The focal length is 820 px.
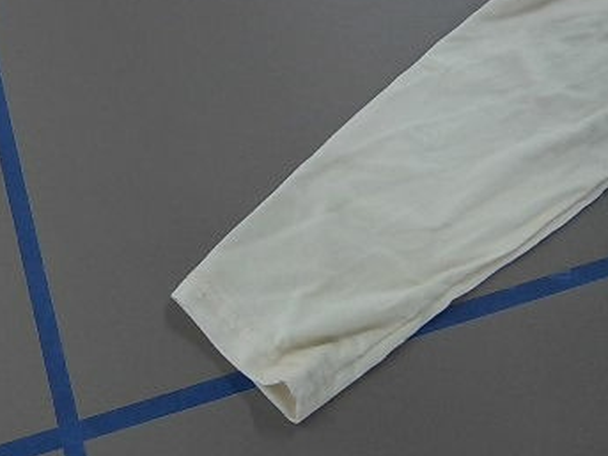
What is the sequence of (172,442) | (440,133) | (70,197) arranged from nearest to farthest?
(172,442) < (70,197) < (440,133)

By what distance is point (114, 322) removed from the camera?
41.7 cm

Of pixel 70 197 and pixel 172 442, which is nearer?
pixel 172 442

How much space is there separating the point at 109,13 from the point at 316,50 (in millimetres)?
122

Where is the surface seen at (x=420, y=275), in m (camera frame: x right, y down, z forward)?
(0.061, 0.025, 0.442)

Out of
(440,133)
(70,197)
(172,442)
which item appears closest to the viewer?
(172,442)

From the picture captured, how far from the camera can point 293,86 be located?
18.33 inches

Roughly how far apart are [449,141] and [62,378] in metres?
0.242

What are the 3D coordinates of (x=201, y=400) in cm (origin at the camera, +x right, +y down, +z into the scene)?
(-5.1, 8.5, 41.3)

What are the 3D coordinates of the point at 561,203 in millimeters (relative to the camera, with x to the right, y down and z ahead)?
(140, -14, 464)

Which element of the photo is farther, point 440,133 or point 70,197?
point 440,133

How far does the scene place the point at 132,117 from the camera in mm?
448

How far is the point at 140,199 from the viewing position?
17.18 inches

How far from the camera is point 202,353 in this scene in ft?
1.374

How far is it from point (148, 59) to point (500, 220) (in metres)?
0.215

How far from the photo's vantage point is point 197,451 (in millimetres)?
406

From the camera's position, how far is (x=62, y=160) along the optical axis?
43.7 centimetres

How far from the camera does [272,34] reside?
0.473 meters

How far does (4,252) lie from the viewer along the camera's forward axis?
41.9cm

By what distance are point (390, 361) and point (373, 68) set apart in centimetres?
16.5

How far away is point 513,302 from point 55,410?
9.44 inches

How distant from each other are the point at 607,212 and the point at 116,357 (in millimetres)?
276

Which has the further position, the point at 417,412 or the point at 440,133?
the point at 440,133
